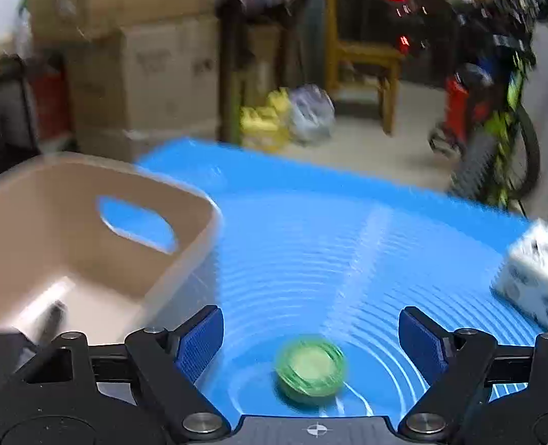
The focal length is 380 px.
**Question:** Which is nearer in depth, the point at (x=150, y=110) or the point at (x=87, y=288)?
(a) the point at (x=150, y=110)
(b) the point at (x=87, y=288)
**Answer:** (b) the point at (x=87, y=288)

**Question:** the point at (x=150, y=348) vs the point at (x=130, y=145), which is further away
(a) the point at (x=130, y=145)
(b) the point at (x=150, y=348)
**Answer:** (a) the point at (x=130, y=145)

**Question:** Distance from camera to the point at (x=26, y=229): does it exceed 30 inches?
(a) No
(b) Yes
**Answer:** (a) No

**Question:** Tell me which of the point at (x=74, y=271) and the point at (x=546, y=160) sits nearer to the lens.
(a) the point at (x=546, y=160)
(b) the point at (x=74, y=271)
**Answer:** (b) the point at (x=74, y=271)

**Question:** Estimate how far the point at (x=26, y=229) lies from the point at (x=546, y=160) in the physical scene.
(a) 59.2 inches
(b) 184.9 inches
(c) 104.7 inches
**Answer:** (a) 59.2 inches

